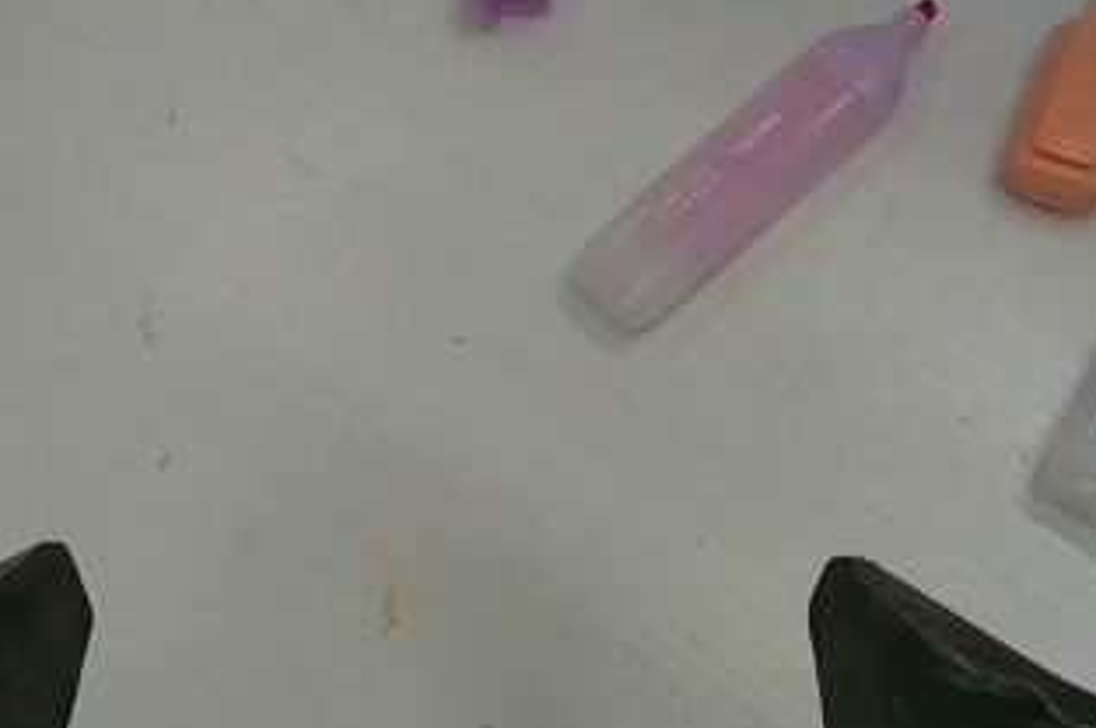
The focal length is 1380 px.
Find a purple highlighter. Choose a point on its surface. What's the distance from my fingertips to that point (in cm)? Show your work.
Where the fingertips would meet: at (443, 590), depth ≈ 14.9 cm
Purple highlighter: at (831, 99), depth ≈ 29.9 cm
Ahead = object depth - fingertip depth = 29.9 - 14.9 = 15.0 cm
Right of the fingertips ≈ 7.8 cm
Down from the fingertips ≈ -9.0 cm
Total distance = sqrt(ahead^2 + right^2 + down^2) = sqrt(15.0^2 + 7.8^2 + (-9.0)^2) = 19.2 cm
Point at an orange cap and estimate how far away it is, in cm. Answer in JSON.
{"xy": [1073, 127], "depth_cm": 28.6}
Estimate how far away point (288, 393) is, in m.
0.311
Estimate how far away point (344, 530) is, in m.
0.299
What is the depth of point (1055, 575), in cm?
27.4
